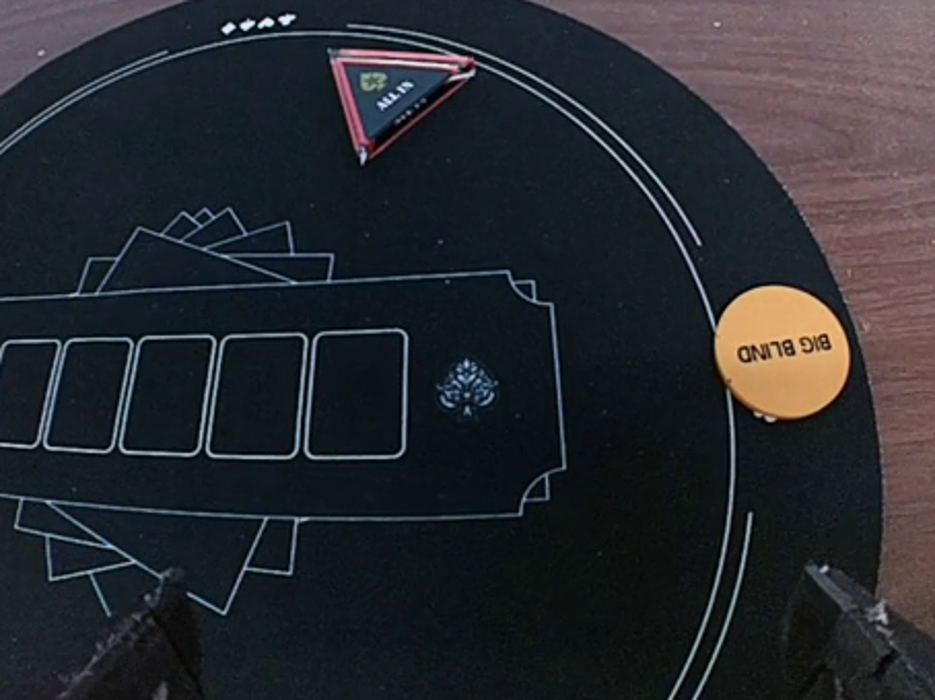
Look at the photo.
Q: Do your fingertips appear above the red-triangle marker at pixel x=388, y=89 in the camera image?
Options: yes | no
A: no
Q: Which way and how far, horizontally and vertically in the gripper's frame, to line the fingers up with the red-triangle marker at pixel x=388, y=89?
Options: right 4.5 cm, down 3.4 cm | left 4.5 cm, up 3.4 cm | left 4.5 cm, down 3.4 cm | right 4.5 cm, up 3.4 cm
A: left 4.5 cm, up 3.4 cm
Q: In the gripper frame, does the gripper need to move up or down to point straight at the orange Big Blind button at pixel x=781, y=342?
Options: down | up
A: down
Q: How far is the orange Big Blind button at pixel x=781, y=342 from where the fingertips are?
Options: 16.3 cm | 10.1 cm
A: 16.3 cm
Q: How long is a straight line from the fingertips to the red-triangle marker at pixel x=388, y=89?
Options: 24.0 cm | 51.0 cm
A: 24.0 cm
